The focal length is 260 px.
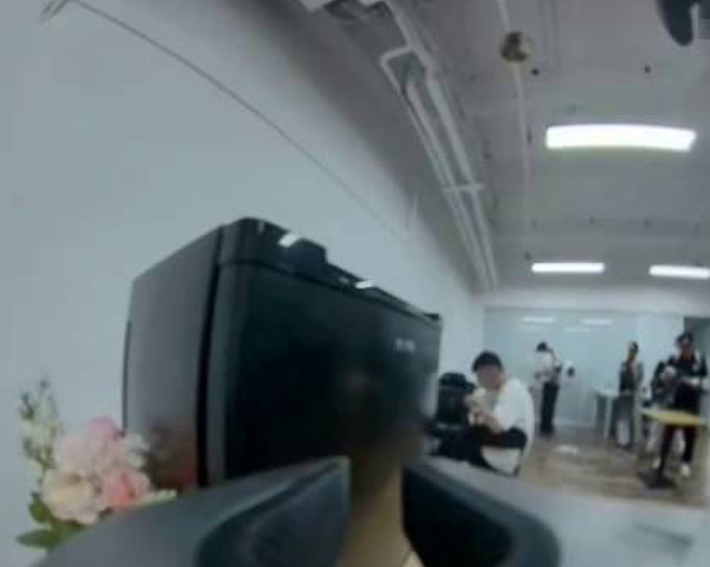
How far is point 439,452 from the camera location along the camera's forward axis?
1595mm

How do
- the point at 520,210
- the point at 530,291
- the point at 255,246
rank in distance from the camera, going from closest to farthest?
1. the point at 255,246
2. the point at 520,210
3. the point at 530,291

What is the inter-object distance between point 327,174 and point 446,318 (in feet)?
9.10

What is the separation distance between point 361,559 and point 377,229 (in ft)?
6.40

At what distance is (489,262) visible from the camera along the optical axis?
3.97m

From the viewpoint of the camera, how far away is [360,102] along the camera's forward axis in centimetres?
192.3

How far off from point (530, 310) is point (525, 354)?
980 millimetres

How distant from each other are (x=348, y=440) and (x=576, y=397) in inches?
235.27

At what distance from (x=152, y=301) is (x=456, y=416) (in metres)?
2.96

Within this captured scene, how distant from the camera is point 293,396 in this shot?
0.16 m

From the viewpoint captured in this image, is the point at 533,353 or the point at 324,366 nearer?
the point at 324,366

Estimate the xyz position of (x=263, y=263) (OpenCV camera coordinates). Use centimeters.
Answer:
(-5.7, -1.3, 16.0)

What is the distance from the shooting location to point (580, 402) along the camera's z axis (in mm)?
3672

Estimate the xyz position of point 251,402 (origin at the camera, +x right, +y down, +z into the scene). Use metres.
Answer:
(-0.064, 0.070, 0.140)

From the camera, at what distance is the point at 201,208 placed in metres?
0.88

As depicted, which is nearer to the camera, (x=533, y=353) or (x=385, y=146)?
(x=385, y=146)

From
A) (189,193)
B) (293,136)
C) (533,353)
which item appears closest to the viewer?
(189,193)

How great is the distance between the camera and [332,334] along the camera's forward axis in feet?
0.66

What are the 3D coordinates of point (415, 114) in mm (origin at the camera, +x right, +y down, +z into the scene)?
(405, -1222, 1712)

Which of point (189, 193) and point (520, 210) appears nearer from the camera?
point (189, 193)

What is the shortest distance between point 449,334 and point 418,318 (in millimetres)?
3661

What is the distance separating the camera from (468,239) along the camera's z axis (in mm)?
3387

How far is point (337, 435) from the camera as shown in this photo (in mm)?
193
